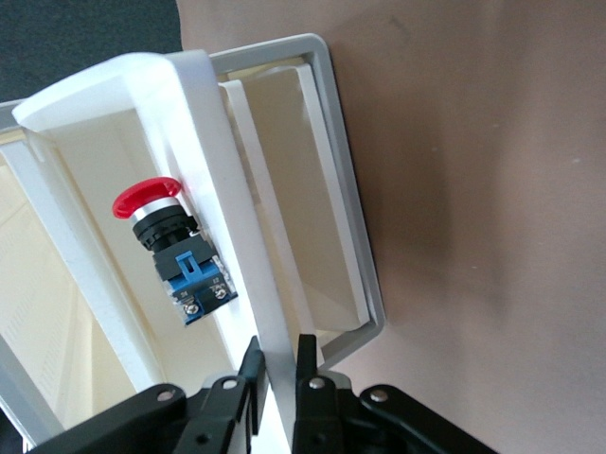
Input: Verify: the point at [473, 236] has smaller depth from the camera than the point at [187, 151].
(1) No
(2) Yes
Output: 1
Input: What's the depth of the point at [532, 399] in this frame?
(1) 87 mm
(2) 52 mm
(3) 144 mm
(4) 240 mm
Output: 4
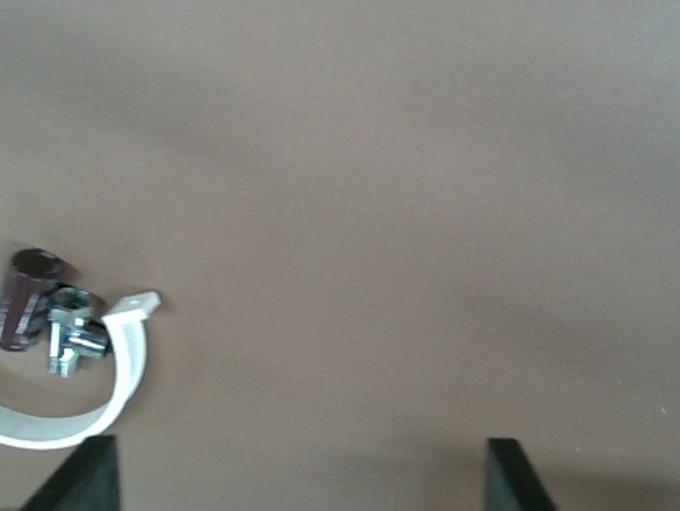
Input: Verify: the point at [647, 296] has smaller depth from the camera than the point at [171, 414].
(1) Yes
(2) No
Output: 1
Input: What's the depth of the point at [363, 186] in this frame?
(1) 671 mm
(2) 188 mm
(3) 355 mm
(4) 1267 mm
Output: 3
